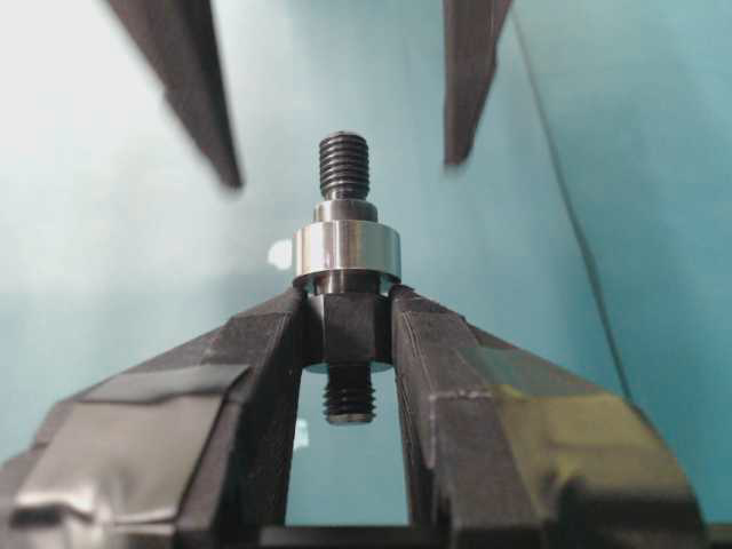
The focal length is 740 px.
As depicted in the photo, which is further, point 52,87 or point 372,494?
point 52,87

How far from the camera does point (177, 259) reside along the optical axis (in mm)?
362

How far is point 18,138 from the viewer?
40.3cm

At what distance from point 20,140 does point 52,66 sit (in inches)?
2.31

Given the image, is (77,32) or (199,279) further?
(77,32)

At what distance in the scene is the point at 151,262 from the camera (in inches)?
14.23

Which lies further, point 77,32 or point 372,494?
point 77,32

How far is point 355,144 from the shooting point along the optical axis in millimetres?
163

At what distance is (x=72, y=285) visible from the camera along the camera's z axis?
0.353 m

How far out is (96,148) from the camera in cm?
40.1

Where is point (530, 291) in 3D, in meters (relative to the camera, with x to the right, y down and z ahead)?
(0.081, 0.003, 0.357)

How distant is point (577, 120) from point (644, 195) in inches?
2.38

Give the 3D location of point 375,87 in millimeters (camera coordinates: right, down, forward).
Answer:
(8, -115, 432)

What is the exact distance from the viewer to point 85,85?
427 millimetres

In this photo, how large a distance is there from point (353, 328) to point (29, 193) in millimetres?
291

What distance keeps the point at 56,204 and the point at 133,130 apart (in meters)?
0.060

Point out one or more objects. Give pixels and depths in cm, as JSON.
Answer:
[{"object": "shaft", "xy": [345, 287], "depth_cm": 15.6}, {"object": "washer", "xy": [345, 253], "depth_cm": 15.6}]

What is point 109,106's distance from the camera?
41.8 cm
